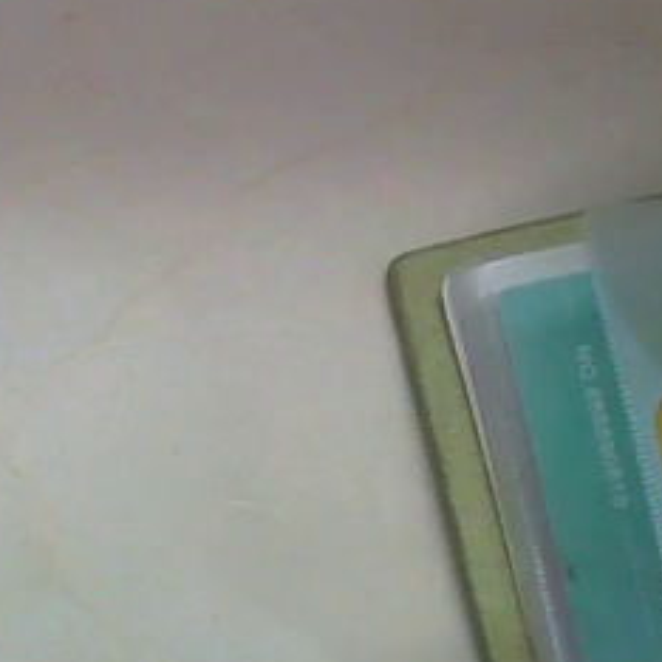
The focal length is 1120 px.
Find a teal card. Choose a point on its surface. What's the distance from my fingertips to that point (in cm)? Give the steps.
Where the fingertips would meet: pixel (385, 641), depth ≈ 9.4 cm
Teal card: pixel (575, 414), depth ≈ 18.6 cm
Forward = object depth - fingertip depth = 18.6 - 9.4 = 9.2 cm
Right of the fingertips ≈ 3.3 cm
Down from the fingertips ≈ -0.4 cm
Straight-line distance = √(forward² + right² + down²) = √(9.2² + 3.3² + (-0.4)²) = 9.8 cm
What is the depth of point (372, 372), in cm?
19.3
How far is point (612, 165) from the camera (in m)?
0.21
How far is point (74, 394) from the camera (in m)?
0.18
